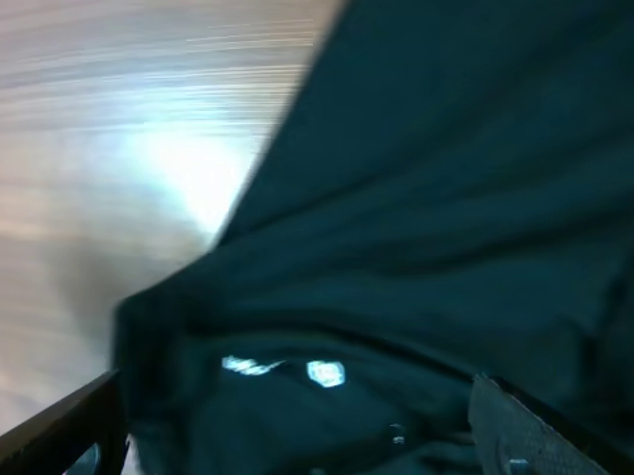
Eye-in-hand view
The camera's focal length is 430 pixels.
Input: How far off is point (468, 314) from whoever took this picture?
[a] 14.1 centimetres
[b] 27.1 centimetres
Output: b
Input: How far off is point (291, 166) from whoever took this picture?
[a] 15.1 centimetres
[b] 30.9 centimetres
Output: b
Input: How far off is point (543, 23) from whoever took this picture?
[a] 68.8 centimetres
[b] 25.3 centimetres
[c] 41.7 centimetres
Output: b
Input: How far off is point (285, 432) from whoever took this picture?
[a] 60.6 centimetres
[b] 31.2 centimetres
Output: b
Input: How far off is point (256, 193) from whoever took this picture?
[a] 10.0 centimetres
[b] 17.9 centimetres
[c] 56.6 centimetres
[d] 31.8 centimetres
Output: d
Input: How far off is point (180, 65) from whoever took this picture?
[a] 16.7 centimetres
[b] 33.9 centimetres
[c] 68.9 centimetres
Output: b
